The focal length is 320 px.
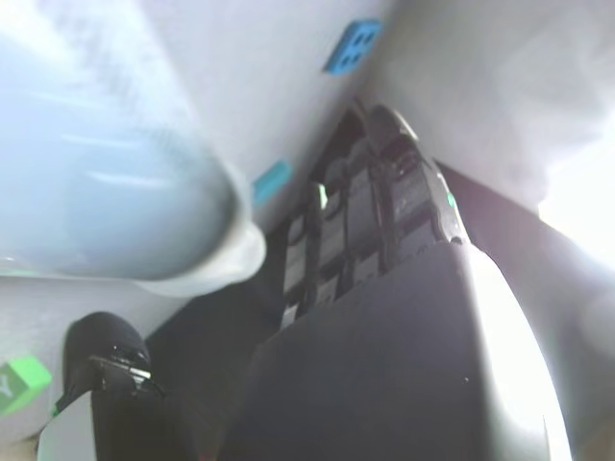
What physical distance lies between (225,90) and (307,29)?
7.1 cm

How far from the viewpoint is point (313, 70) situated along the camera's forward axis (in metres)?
0.267

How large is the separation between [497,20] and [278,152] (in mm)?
263

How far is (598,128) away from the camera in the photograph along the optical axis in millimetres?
341

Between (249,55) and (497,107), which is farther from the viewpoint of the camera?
(497,107)

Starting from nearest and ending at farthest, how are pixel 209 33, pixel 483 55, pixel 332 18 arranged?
pixel 209 33
pixel 332 18
pixel 483 55

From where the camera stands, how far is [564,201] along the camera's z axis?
1.363 feet

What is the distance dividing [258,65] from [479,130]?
0.320 m

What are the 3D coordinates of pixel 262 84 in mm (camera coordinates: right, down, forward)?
(-46, -112, 221)

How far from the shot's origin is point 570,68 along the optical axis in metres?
0.313

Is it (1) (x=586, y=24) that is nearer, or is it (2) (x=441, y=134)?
(1) (x=586, y=24)

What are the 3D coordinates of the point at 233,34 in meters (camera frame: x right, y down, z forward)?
(-0.049, -0.109, 0.162)

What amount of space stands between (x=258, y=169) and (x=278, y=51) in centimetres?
15.8

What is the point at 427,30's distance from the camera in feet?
1.191

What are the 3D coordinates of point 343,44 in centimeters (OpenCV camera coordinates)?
(1.2, -16.5, 26.0)

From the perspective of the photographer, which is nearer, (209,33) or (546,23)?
(209,33)

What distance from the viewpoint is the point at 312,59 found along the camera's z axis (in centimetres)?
24.9

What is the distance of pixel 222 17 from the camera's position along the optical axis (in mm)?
149

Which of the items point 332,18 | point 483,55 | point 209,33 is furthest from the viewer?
point 483,55

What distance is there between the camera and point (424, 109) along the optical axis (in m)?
0.437

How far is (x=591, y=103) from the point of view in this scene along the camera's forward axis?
326 mm

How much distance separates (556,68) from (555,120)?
0.191 ft

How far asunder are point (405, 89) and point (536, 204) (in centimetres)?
23.9
